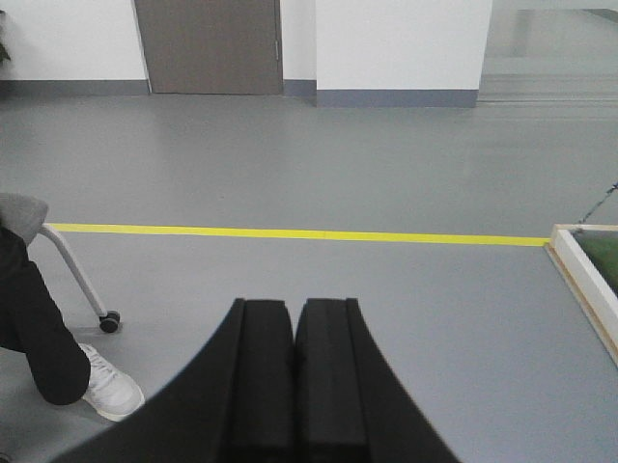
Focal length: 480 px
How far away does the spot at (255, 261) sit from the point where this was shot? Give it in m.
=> 1.613 m
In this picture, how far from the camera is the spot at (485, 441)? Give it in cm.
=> 103.3 cm
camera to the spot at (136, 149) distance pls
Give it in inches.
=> 97.6 in
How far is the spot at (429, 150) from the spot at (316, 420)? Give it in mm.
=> 2359 mm
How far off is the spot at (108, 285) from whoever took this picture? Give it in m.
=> 1.533 m
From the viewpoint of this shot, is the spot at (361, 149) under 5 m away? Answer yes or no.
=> yes
